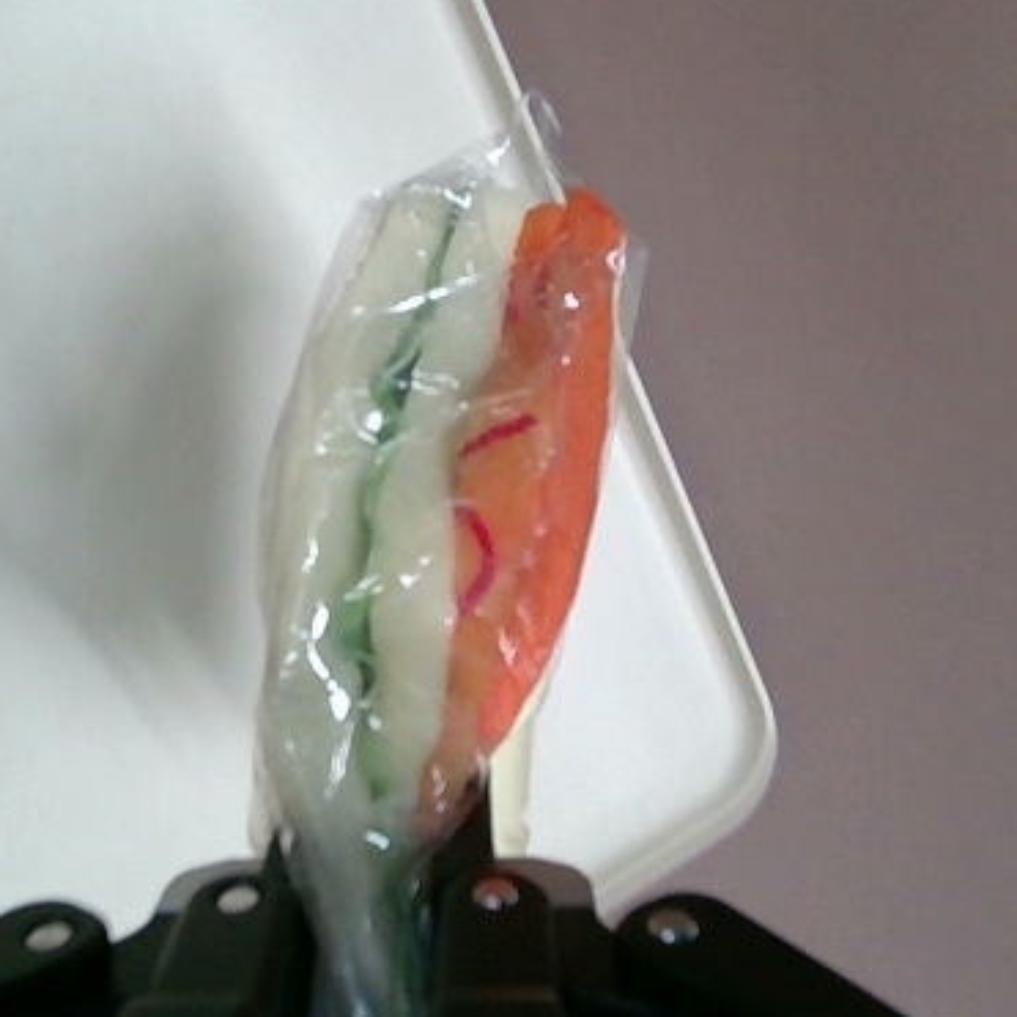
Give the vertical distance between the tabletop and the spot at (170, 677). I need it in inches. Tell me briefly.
Its height is 0.0 in.
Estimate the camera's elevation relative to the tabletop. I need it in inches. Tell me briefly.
The camera is at 12.8 in.
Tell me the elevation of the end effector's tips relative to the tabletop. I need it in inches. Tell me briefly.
The drop is 7.1 in.
